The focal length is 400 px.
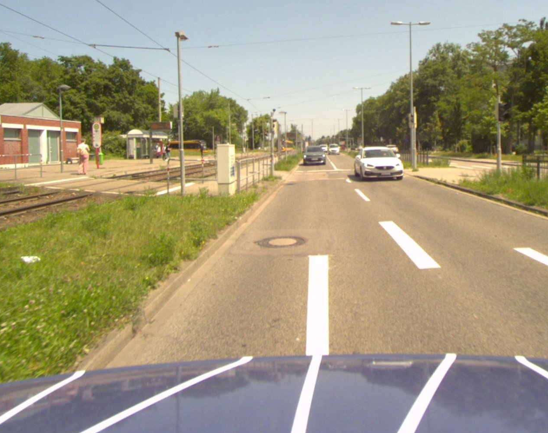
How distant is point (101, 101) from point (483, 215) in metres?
64.5

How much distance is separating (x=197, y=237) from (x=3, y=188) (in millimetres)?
12189

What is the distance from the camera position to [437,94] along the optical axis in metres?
61.2

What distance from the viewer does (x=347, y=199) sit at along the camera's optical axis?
35.4ft

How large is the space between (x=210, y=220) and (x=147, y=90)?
71.4 metres

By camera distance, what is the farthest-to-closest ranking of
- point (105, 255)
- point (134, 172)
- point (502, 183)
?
point (134, 172) → point (502, 183) → point (105, 255)

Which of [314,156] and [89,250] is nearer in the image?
[89,250]

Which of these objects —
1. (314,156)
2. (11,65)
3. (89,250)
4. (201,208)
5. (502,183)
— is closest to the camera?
(89,250)

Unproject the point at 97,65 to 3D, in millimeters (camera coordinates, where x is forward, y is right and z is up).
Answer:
(61825, -26836, 23572)

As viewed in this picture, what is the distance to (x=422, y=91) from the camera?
64.7m

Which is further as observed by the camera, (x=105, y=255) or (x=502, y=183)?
(x=502, y=183)

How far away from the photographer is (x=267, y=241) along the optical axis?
23.5ft

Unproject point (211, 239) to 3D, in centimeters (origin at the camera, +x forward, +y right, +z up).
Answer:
(662, -95, -34)

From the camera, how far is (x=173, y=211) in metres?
8.33

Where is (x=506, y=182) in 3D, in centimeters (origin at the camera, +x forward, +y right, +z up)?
(1029, 651, 93)

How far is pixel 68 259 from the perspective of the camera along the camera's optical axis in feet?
16.9

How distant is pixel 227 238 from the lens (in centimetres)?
707

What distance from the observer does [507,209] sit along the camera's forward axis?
802cm

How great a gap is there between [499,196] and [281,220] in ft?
17.7

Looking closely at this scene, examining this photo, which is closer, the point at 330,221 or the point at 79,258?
the point at 79,258

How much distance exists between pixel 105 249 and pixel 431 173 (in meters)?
13.6

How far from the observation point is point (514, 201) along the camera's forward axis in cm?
833

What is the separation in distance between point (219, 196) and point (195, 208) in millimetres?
3575
